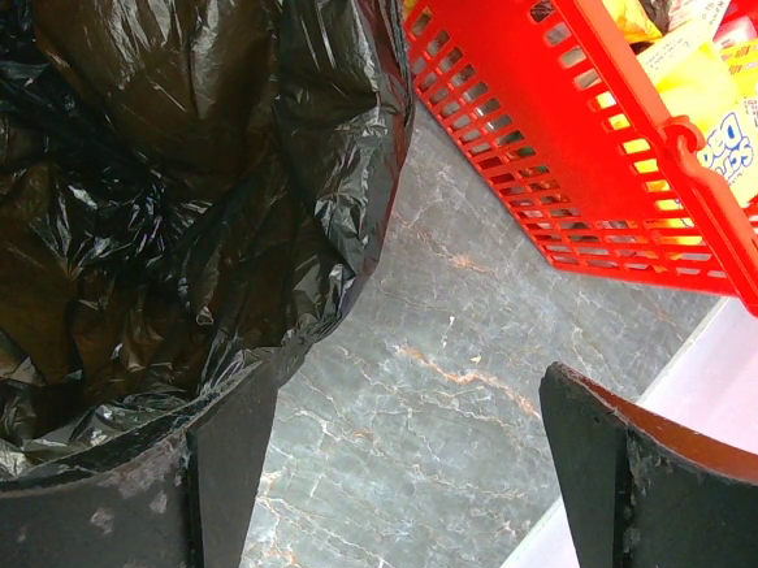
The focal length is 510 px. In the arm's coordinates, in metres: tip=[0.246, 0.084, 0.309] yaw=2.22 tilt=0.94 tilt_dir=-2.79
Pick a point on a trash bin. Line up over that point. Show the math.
Trash bin: pixel (203, 152)
Going straight down, the gripper lands at: (273, 335)
Gap right in the image ~ -0.054 m
Gap up in the image ~ 0.105 m
Image right, in the arm's axes = (cos(yaw), sin(yaw)) = (cos(2.22), sin(2.22)) = (-0.605, 0.797)
Image up, in the arm's axes = (-sin(yaw), cos(yaw)) = (-0.797, -0.605)
Move = gap right * image right + gap up * image up = -0.054 * (-0.605, 0.797) + 0.105 * (-0.797, -0.605) = (-0.051, -0.107) m
Goal = tip + move = (0.246, 0.084) + (-0.051, -0.107) = (0.195, -0.023) m
Length of the move = sqrt((-0.051)**2 + (-0.107)**2) = 0.119 m
Lined up already (within 0.02 m)? 0.119 >= 0.02, so no
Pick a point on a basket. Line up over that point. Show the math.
Basket: pixel (579, 169)
Going straight down, the gripper lands at: (273, 335)
Gap right in the image ~ 0.193 m
Gap up in the image ~ 0.119 m
Image right, in the arm's axes = (cos(yaw), sin(yaw)) = (cos(2.22), sin(2.22)) = (-0.605, 0.797)
Image up, in the arm's axes = (-sin(yaw), cos(yaw)) = (-0.797, -0.605)
Move = gap right * image right + gap up * image up = 0.193 * (-0.605, 0.797) + 0.119 * (-0.797, -0.605) = (-0.212, 0.082) m
Goal = tip + move = (0.246, 0.084) + (-0.212, 0.082) = (0.034, 0.166) m
Length of the move = sqrt((-0.212)**2 + 0.082**2) = 0.227 m
Lined up already (within 0.02 m)? 0.227 >= 0.02, so no
